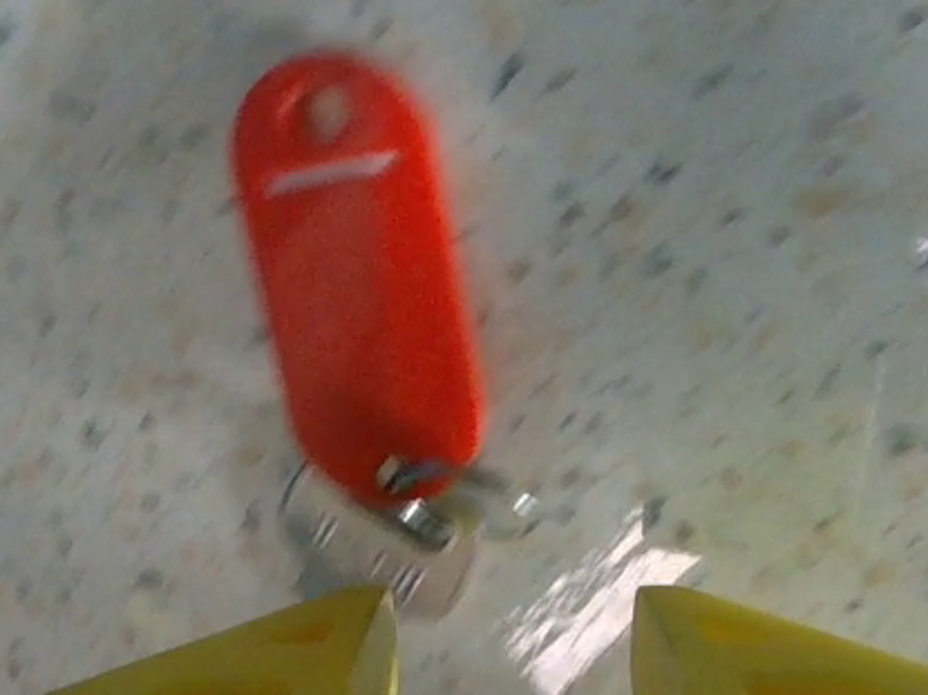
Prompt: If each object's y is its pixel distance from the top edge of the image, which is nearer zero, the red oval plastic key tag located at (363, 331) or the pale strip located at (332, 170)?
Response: the pale strip

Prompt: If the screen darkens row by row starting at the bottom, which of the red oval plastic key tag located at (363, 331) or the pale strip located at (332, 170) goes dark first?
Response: the red oval plastic key tag

